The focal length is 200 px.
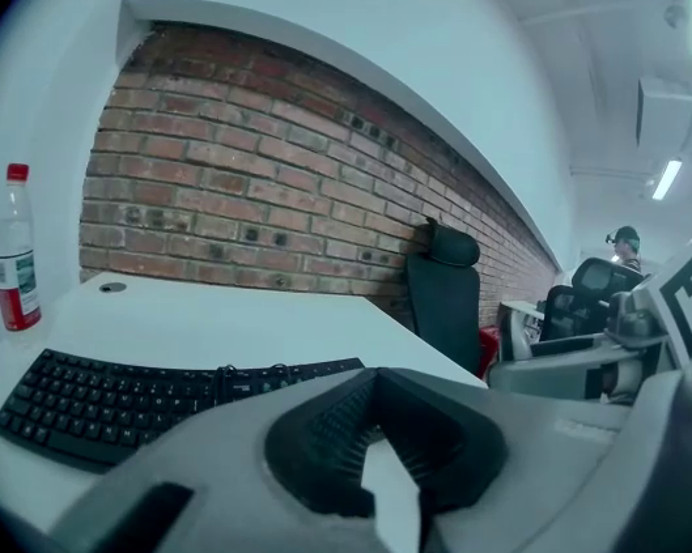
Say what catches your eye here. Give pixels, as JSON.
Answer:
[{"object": "keyboard", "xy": [145, 394]}]

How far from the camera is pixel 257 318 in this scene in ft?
1.283

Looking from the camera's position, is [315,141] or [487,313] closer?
[315,141]

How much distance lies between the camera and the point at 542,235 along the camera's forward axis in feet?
4.020

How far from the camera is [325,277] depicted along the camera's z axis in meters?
0.624

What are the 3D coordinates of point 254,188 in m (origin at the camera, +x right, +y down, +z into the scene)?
(-0.241, -0.225, 0.472)

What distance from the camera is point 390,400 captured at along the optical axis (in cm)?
9.0

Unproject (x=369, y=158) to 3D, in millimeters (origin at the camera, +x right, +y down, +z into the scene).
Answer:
(69, -380, 576)

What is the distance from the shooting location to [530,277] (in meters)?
1.644

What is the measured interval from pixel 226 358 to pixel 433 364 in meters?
0.359

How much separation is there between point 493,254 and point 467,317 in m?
0.676

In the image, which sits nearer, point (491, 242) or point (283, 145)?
point (283, 145)

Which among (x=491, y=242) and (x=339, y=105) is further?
(x=491, y=242)

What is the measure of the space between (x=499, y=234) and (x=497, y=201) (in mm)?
222

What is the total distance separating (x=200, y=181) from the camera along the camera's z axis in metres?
0.411

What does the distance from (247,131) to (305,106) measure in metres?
0.174

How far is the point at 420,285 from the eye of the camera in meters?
0.594

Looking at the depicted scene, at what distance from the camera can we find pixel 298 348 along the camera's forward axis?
326 millimetres
